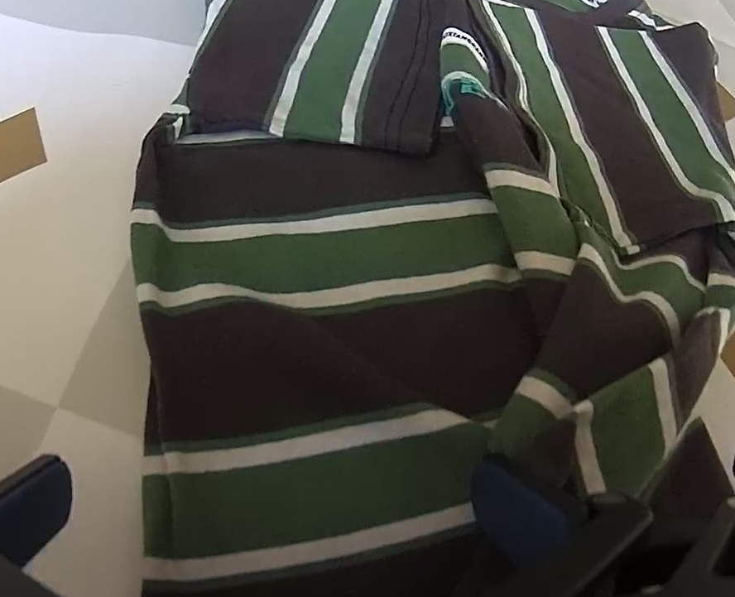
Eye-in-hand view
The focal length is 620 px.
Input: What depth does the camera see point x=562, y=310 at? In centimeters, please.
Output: Approximately 19.1 centimeters
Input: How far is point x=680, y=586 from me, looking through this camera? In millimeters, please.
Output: Approximately 67 millimeters
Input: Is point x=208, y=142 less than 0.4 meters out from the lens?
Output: Yep
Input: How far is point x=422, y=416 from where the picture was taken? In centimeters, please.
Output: Approximately 18.6 centimeters
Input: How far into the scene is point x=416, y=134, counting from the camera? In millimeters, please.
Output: Approximately 246 millimeters
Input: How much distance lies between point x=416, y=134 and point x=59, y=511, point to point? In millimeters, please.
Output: Approximately 192 millimeters
